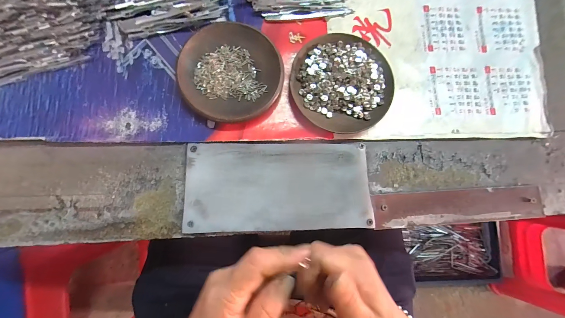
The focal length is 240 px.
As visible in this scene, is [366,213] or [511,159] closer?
[366,213]

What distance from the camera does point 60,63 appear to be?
260 millimetres

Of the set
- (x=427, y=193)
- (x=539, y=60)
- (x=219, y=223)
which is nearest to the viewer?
(x=219, y=223)

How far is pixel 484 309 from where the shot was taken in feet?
3.07

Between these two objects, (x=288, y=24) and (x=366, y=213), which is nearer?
(x=366, y=213)

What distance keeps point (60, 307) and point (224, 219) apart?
447mm

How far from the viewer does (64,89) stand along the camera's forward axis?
0.866 feet

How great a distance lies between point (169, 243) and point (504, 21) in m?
0.57

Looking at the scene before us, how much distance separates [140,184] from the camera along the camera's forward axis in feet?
0.85

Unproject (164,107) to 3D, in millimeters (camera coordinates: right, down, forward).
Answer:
(-132, -58, 268)

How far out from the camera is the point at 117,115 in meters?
0.26

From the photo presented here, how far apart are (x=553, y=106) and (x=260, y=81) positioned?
379mm

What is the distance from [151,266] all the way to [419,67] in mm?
474

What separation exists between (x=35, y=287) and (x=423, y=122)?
25.67 inches

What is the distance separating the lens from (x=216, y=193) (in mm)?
253

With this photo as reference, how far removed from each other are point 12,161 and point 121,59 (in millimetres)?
154

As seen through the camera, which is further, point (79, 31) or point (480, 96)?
point (480, 96)

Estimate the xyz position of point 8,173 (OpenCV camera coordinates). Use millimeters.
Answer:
(-284, 16, 249)

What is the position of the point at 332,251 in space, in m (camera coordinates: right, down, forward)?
(0.042, 0.077, 0.200)

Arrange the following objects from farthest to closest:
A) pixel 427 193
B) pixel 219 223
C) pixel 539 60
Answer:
1. pixel 539 60
2. pixel 427 193
3. pixel 219 223

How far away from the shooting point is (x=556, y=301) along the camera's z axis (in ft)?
2.30

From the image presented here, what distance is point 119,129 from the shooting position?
25.9 centimetres

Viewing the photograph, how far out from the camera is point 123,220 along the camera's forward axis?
0.25 metres
